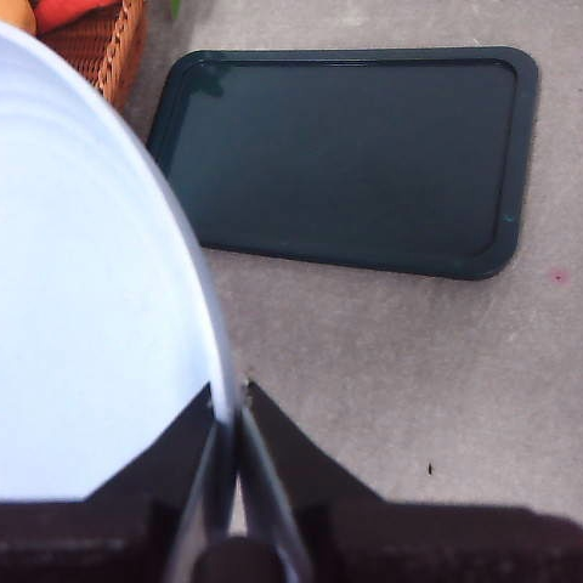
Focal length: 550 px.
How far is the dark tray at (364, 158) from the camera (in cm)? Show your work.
True size ≈ 26.9 cm
Opposite edges: (153, 124), (524, 167)
Size in the image = √((524 - 153)² + (167 - 124)²) = 373 px
Distance from the camera = focal length · true size / size in the image = 550 · 26.9 / 373 = 39.7 cm
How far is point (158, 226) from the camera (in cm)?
14.6
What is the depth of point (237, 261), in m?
0.38
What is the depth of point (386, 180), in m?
0.37
